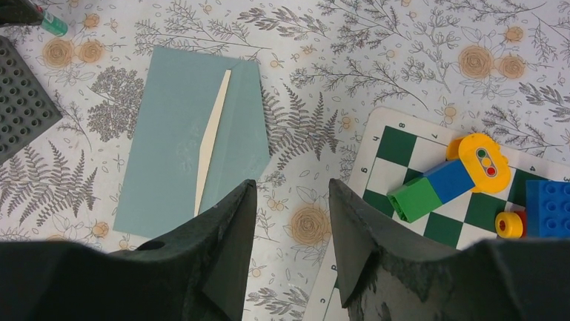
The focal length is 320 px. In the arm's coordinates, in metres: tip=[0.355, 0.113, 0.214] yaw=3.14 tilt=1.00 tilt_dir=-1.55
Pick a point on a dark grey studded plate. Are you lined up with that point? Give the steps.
Dark grey studded plate: pixel (16, 111)
Spot straight below the gripper: (303, 186)
Gap right in the picture ~ -0.336 m
Gap up in the picture ~ 0.089 m
Picture right, in the arm's axes = (cos(yaw), sin(yaw)) = (cos(3.14), sin(3.14)) = (-1.000, 0.002)
Picture up, in the arm's axes = (-sin(yaw), cos(yaw)) = (-0.002, -1.000)
Move = gap right * picture right + gap up * picture up = -0.336 * (-1.000, 0.002) + 0.089 * (-0.002, -1.000) = (0.336, -0.090) m
Goal = tip + move = (0.355, 0.113) + (0.336, -0.090) = (0.691, 0.023) m
Distance to move = sqrt(0.336**2 + (-0.090)**2) = 0.348 m
Lined up (within 0.02 m)? 0.348 >= 0.02, so no
